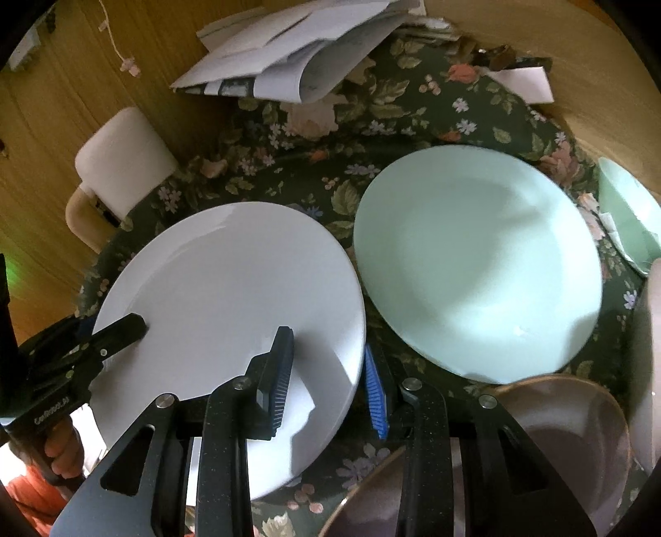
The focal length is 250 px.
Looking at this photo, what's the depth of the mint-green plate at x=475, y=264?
Around 142mm.
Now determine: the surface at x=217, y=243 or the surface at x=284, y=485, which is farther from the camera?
Probably the surface at x=217, y=243.
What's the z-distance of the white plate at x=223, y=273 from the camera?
It's roughly 160mm from the lens.
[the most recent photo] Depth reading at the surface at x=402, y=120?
Its depth is about 165mm.
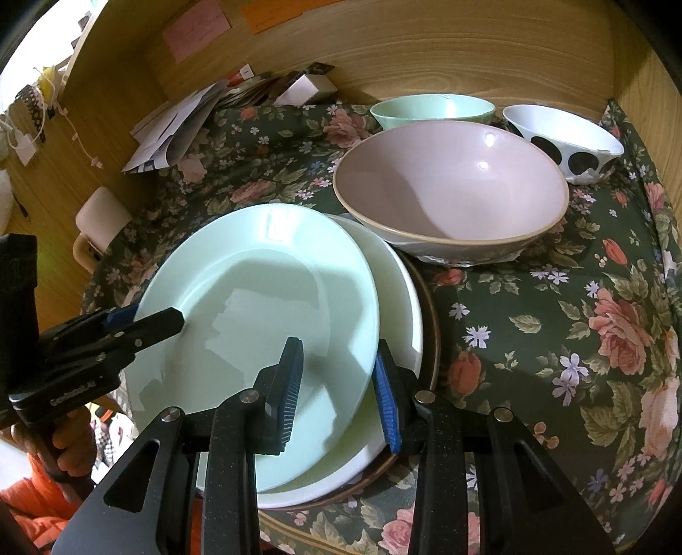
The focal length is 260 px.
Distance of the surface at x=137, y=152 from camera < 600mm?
yes
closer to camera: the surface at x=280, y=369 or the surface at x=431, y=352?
the surface at x=280, y=369
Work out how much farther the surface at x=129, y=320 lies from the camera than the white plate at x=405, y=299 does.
About 32mm.
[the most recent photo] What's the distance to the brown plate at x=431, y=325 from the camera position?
I'd say 124mm.
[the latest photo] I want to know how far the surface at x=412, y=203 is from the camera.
Depth: 197mm.
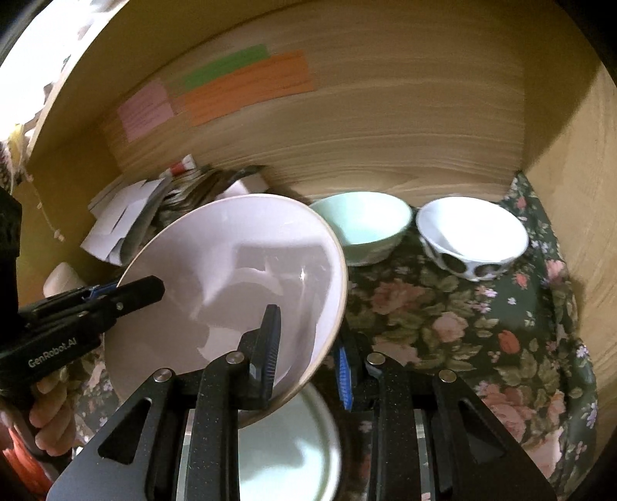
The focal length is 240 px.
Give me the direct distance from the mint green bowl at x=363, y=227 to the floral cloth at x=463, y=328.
202mm or so.
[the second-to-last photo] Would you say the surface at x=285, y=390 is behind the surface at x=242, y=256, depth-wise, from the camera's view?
no
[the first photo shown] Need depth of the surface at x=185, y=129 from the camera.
I'd estimate 222mm.
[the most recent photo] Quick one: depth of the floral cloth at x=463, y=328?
Maybe 189mm.
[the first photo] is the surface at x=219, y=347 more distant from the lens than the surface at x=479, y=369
yes
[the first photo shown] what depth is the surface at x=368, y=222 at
The camera is 163mm from the surface at x=368, y=222.
